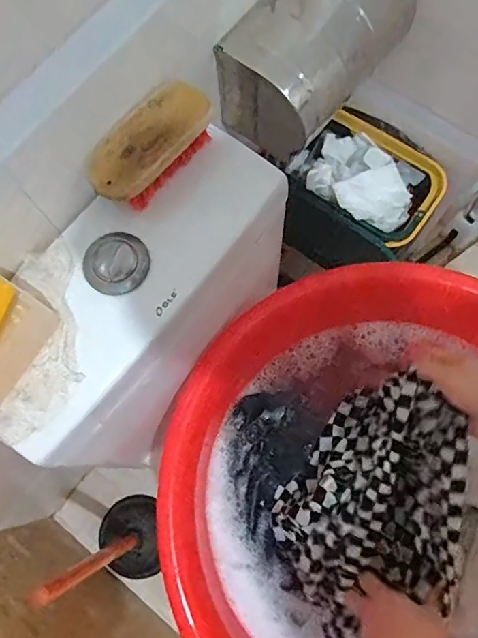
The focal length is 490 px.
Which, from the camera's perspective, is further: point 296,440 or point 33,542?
point 33,542

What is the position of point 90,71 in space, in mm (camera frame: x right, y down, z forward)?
(-150, -250, 500)

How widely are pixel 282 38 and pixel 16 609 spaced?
80.0cm

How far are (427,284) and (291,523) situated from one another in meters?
0.315

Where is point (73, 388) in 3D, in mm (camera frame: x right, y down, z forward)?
(-138, 58, 411)

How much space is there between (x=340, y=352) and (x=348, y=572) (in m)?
0.257

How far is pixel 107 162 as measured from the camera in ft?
1.400

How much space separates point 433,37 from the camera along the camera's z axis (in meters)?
0.786

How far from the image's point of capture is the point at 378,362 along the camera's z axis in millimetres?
645

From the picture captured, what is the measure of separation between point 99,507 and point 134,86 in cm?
86.4

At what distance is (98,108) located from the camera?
0.506 meters

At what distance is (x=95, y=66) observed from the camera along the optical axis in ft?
1.637

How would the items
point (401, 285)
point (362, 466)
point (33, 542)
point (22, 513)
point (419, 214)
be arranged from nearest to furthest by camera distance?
point (362, 466) → point (401, 285) → point (419, 214) → point (33, 542) → point (22, 513)

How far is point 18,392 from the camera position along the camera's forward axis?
0.408 m

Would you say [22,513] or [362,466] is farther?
[22,513]

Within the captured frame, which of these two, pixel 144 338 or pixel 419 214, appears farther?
pixel 419 214

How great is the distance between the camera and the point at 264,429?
0.622 m

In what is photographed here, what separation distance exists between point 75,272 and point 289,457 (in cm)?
34.5

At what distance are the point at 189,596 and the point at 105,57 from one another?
0.552 metres

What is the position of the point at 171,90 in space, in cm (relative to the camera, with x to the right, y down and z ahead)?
(-6.0, -20.5, 44.2)

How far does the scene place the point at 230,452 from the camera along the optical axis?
0.607 metres

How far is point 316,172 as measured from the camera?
711 millimetres

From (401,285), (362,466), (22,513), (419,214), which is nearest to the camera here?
(362,466)
